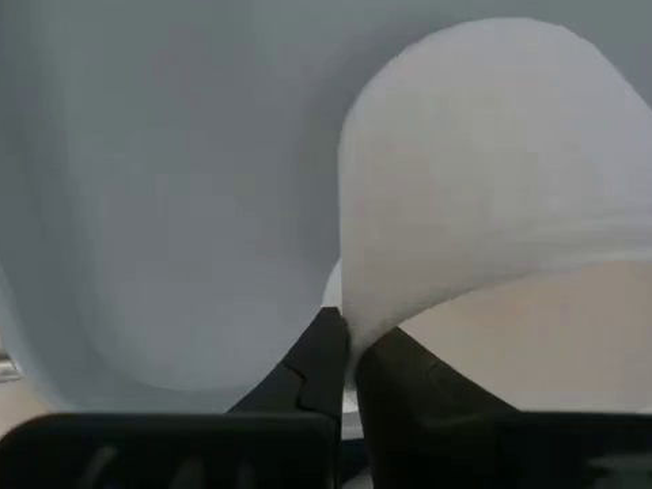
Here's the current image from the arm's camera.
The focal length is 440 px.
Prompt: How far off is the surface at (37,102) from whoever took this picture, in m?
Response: 0.133 meters

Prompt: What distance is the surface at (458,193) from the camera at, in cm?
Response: 9.8 centimeters

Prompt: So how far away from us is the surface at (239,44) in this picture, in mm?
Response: 137 millimeters

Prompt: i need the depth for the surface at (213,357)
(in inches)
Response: 7.8 inches

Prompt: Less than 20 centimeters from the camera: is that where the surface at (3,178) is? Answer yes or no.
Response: yes

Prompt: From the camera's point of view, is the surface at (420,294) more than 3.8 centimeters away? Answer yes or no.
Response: yes

